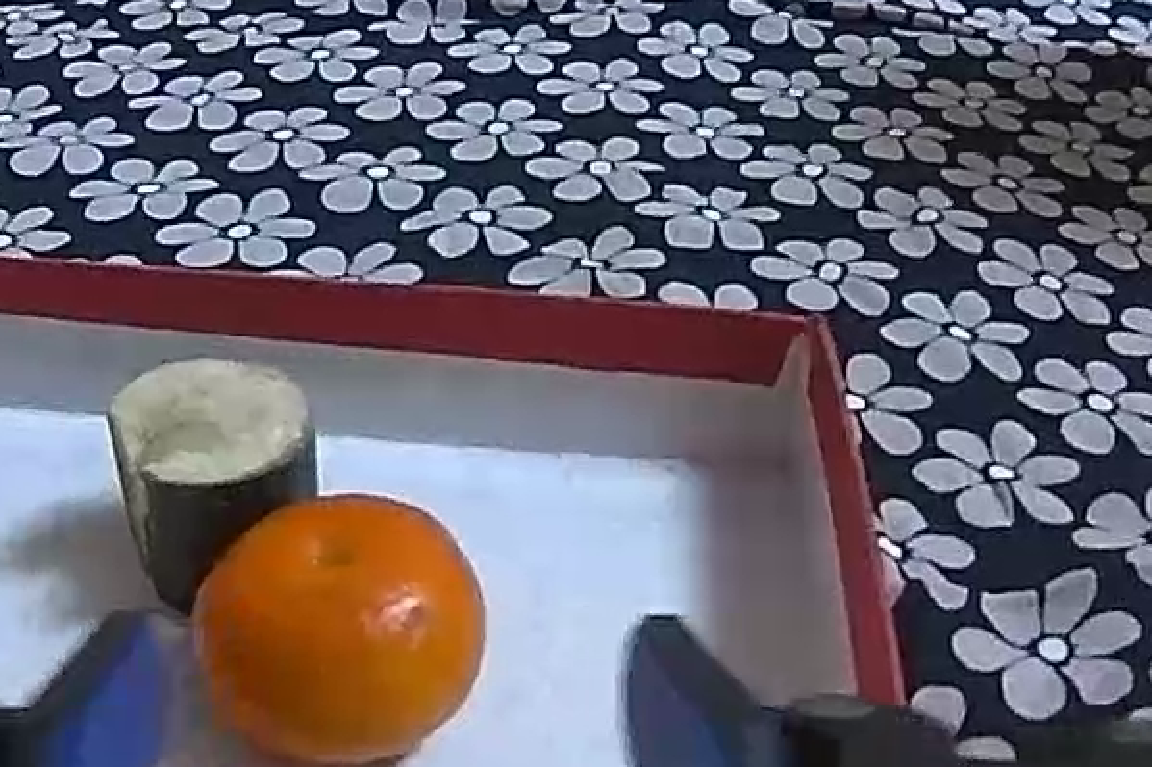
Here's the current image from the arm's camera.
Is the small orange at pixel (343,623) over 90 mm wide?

No

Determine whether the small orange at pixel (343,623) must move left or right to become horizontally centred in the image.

right

